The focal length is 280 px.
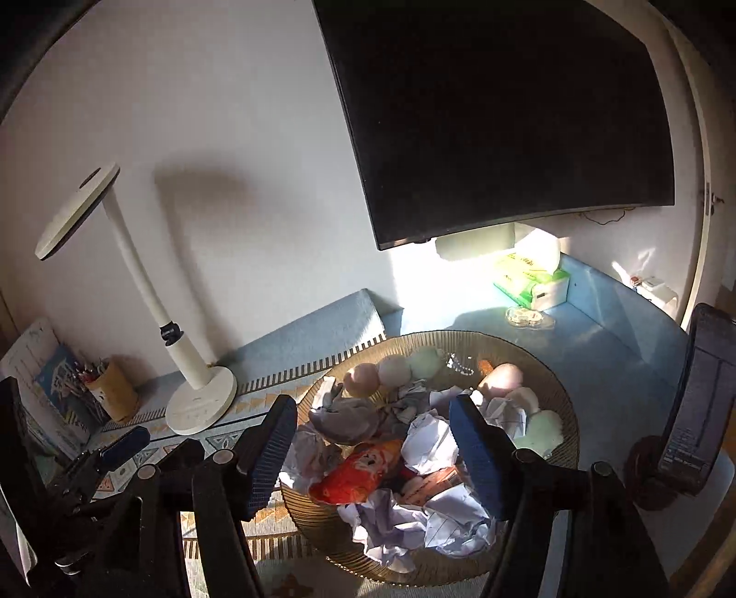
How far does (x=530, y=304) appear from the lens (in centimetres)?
42.3

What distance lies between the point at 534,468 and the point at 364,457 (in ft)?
0.523

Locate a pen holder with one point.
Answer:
[113,384]

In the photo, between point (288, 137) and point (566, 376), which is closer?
point (566, 376)

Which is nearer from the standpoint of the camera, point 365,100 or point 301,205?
point 365,100

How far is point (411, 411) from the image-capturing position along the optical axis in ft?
0.872

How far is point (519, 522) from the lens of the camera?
0.160 feet

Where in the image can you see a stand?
(690, 396)

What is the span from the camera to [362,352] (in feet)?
1.085

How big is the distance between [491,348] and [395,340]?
11.3 cm

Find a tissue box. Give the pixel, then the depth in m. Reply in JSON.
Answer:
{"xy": [529, 278], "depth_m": 0.417}

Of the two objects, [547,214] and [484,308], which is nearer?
[547,214]

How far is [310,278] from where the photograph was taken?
470 millimetres

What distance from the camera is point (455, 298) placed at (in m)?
0.528

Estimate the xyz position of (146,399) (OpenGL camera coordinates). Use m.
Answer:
(-0.492, -0.161, -0.463)

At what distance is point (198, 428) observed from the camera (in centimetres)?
36.1

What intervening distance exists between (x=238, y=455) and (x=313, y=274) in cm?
41.5

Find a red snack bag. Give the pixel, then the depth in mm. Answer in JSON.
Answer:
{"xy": [361, 472], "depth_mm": 188}

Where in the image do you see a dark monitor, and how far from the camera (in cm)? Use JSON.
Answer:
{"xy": [506, 115], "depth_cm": 28.4}

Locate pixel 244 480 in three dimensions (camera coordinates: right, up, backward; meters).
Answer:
(-0.037, -0.045, -0.068)

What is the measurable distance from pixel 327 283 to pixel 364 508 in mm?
370

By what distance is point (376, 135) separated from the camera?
0.933 feet

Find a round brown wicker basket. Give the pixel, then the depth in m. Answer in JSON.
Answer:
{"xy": [559, 400], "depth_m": 0.208}
